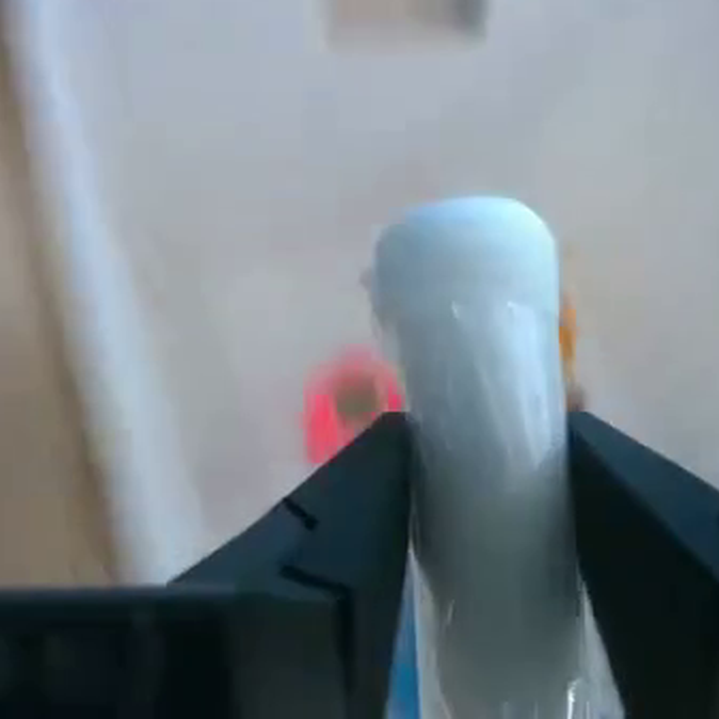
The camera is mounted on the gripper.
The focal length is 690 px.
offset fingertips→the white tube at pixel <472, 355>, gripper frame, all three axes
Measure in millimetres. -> left by 6 / up by 20 / back by 8
